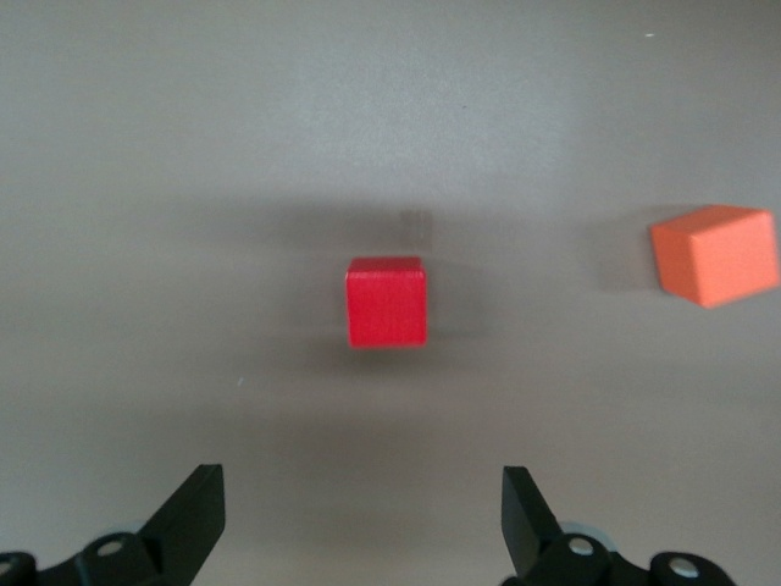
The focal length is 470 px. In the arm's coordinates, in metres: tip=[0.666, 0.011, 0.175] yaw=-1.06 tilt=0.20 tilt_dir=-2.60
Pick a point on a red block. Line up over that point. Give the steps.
Red block: at (386, 287)
Going straight down, the gripper lands at: (375, 335)
Error right in the image: about 0.008 m
Error up in the image: about 0.030 m
Image right, in the arm's axes = (cos(yaw), sin(yaw)) = (cos(-1.06), sin(-1.06)) = (0.489, -0.872)
Image up, in the arm's axes = (-sin(yaw), cos(yaw)) = (0.872, 0.489)
Move = error right * image right + error up * image up = 0.008 * (0.489, -0.872) + 0.030 * (0.872, 0.489) = (0.030, 0.008) m
Target = tip + move = (0.666, 0.011) + (0.030, 0.008) = (0.696, 0.019) m
Distance to move = sqrt(0.030^2 + 0.008^2) = 0.031 m
Lined up before moving (within 0.02 m)? 0.031 >= 0.02, so no
